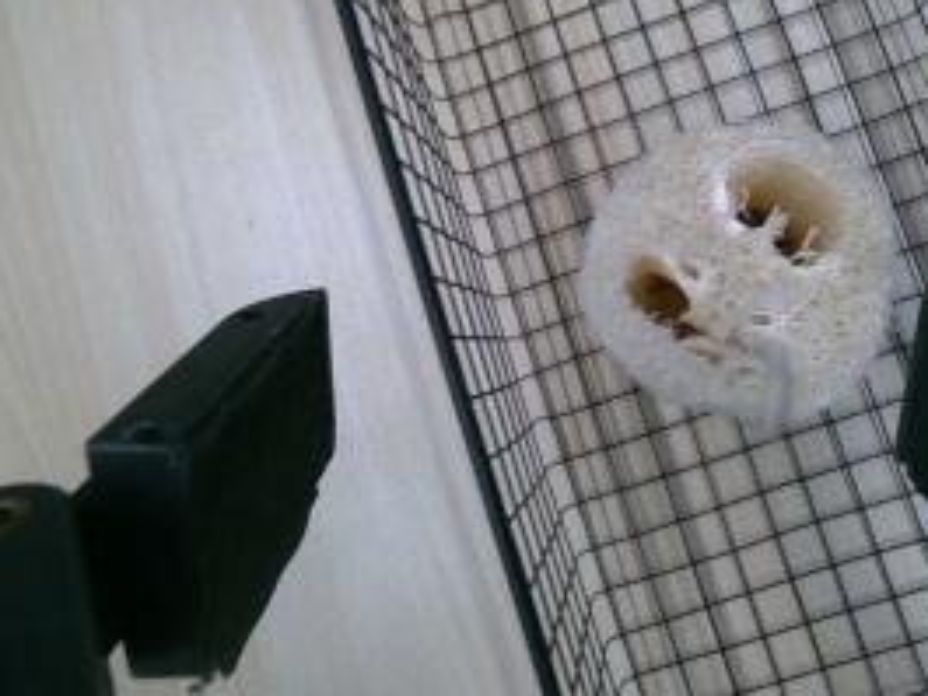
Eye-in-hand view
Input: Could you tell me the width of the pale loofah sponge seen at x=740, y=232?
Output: 0.057 m
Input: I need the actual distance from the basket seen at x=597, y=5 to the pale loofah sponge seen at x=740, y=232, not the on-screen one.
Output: 0.120 m
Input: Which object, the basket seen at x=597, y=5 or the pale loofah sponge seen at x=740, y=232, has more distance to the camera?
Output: The basket
